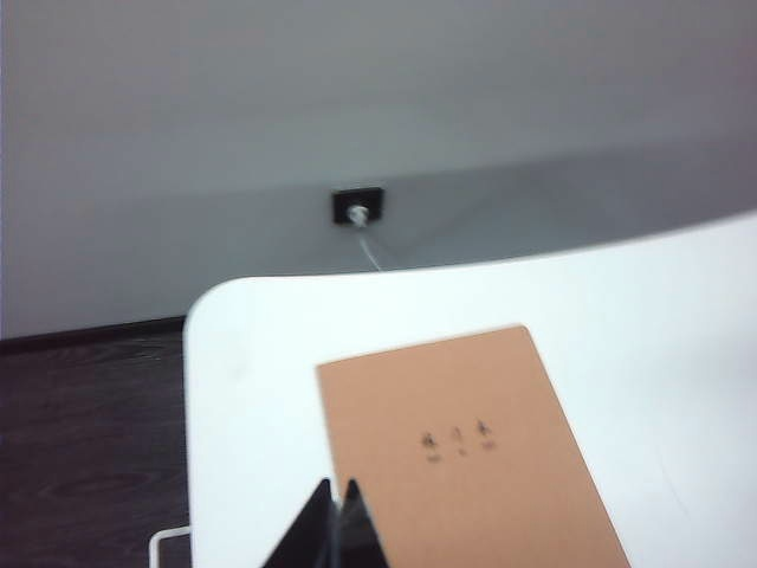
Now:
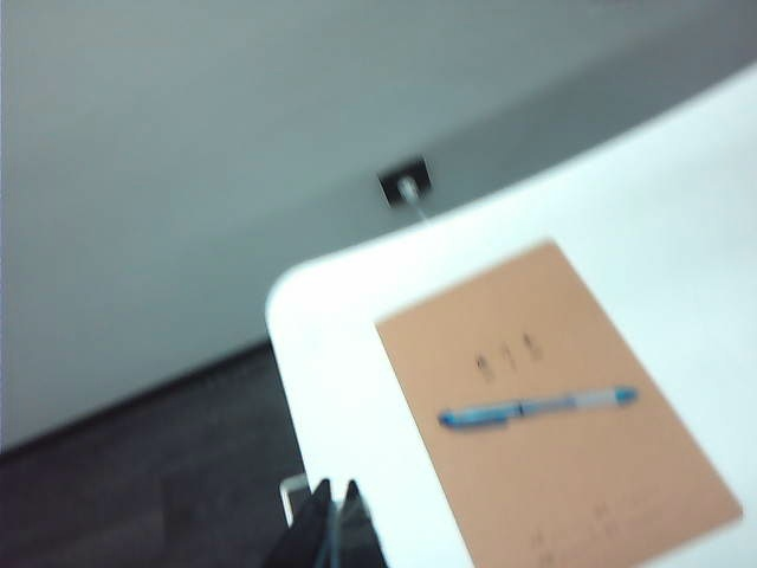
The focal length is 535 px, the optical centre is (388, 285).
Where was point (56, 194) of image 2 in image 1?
out of view
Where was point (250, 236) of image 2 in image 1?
[172, 208]
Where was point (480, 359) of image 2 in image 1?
[427, 436]
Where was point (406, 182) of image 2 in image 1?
[358, 210]
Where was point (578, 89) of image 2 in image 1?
[546, 172]
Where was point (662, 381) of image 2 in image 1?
[608, 508]
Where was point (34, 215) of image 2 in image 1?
out of view
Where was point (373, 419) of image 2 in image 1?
[290, 477]
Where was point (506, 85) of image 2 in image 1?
[485, 146]
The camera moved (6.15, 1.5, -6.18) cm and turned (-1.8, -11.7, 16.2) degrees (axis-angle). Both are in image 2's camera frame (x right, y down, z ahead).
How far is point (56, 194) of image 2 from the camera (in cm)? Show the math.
In image 1: out of view, so can't triangulate
Estimated depth ≈ 77.6 cm
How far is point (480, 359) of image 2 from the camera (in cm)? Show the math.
In image 1: (427, 436)
Lens distortion: small
With the camera's turn undone = (427, 436) rotated by (1.8, 11.7, -16.2) degrees = (578, 391)
Disparity in x = 578 - 480 = 98 px
Pixels from centre = 578 - 388 = 190 px
Depth = (focal length × move right - pixels from centre × move ahead) / disparity = (535 × 6.15 - 190 × (-6.18)) / 98 = (3290.25 - (-1174.2)) / 98 = 4464.45 / 98 = 45.6 cm
